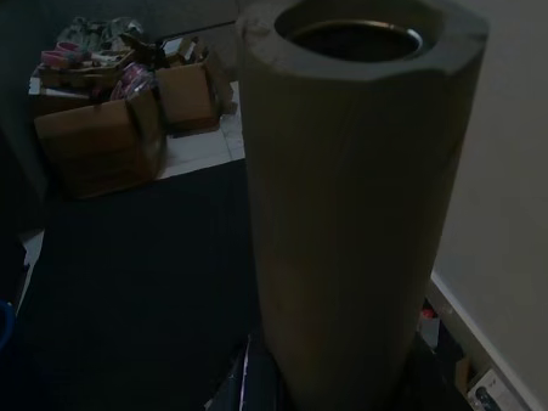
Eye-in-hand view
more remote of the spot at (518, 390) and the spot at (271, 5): The spot at (518, 390).
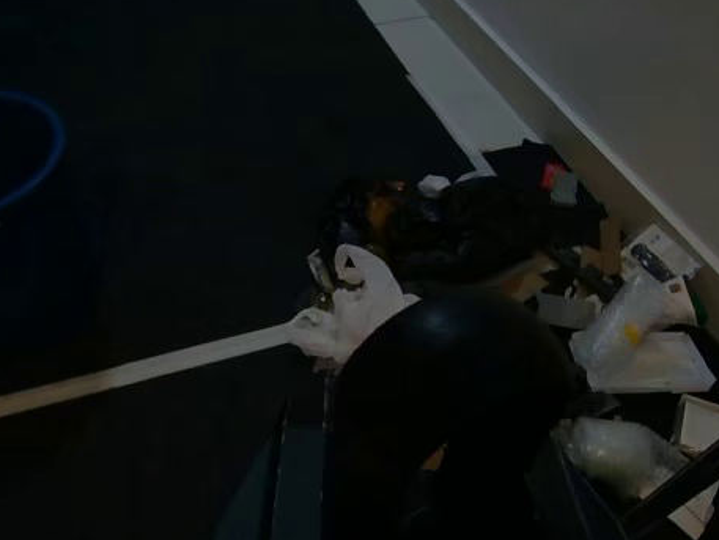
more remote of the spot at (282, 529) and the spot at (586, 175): The spot at (586, 175).
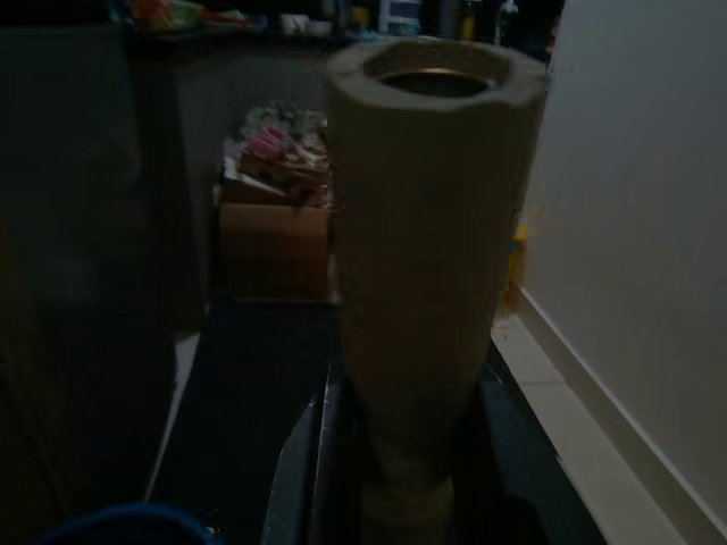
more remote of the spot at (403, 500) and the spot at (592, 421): The spot at (592, 421).
